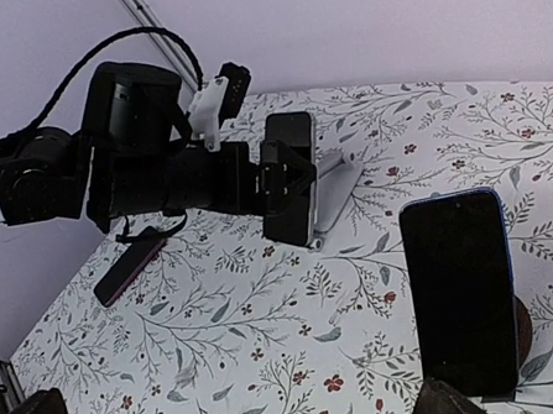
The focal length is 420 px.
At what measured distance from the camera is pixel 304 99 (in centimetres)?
71.8

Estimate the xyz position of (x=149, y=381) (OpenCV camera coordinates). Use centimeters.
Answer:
(-14.5, 20.5, 44.7)

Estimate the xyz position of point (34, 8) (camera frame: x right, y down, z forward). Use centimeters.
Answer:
(-45.5, -38.3, 64.8)

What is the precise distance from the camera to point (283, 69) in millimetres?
743

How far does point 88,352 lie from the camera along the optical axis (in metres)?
0.537

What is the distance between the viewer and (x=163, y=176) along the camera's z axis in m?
0.338

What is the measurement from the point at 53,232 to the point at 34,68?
1.062 ft

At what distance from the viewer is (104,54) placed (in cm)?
77.0

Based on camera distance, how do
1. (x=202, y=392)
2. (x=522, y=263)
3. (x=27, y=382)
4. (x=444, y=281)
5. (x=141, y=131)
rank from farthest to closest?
(x=27, y=382) > (x=202, y=392) > (x=522, y=263) > (x=141, y=131) > (x=444, y=281)

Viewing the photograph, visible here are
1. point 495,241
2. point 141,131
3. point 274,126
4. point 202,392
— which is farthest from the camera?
point 274,126

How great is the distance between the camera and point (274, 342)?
1.332 ft

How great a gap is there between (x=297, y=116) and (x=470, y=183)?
0.650 ft

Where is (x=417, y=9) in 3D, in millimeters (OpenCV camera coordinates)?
(191, -258, 497)

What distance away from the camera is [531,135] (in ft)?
1.332

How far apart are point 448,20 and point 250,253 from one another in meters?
0.397

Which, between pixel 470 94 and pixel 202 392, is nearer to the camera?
pixel 202 392

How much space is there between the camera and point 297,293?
437 mm

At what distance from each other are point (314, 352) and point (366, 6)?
455 mm

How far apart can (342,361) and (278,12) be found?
1.753ft

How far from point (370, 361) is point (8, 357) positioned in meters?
0.731

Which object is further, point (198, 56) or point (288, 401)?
point (198, 56)

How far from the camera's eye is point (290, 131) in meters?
0.454

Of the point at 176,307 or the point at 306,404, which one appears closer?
the point at 306,404
